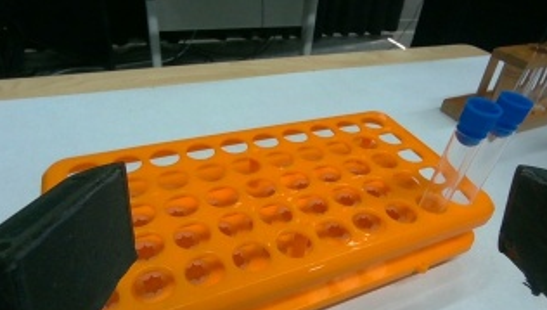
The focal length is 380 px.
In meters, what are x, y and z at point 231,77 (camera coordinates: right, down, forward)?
(-0.056, -0.102, 0.499)

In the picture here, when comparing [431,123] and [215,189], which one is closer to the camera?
[215,189]

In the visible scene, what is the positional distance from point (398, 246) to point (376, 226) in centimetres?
1.6

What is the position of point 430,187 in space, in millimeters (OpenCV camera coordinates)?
(89, 19, 210)

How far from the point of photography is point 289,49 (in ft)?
7.453

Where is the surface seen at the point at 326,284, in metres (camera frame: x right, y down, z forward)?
(0.028, 0.068, 0.194)

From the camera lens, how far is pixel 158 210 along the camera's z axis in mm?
196

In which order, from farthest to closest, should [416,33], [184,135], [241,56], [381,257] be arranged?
[241,56] → [416,33] → [184,135] → [381,257]

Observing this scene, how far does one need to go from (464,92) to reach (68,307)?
0.508 meters

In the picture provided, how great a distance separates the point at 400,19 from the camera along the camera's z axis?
268.6cm

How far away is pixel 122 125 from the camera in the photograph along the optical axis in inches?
13.62

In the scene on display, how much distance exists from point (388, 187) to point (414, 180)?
0.021 m

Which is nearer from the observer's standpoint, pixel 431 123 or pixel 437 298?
pixel 437 298

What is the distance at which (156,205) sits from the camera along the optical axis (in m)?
0.199

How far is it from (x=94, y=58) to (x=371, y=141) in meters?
1.635

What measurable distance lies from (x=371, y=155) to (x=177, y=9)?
160.3cm

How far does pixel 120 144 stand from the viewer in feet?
1.058

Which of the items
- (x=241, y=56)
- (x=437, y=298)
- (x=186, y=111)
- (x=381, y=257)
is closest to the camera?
(x=381, y=257)

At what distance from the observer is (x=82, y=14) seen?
1.517 m

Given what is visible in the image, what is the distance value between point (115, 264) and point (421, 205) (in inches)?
7.17

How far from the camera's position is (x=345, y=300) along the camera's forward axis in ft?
0.710

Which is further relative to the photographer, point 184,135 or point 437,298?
point 184,135

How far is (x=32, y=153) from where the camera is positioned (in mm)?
302
